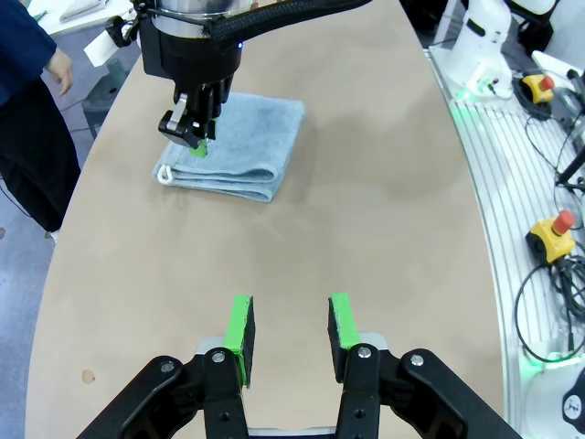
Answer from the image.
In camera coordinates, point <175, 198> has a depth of 42.4cm.
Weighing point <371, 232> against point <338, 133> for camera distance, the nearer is point <371, 232>.
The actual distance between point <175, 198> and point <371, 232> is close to 25.8cm.
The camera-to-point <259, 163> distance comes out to 42.9cm.
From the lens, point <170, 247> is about 39.1cm away.
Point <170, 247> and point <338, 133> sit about 28.7cm from each other.
